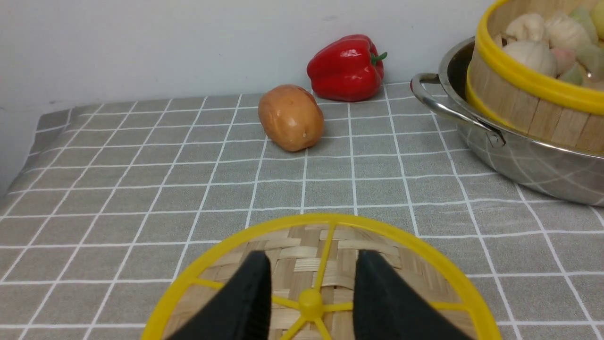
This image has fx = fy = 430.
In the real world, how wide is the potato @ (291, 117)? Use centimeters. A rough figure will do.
about 6 cm
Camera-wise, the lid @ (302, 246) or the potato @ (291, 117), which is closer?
the lid
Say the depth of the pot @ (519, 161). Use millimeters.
about 318 mm
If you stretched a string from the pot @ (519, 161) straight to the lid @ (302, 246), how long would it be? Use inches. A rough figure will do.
about 7 in
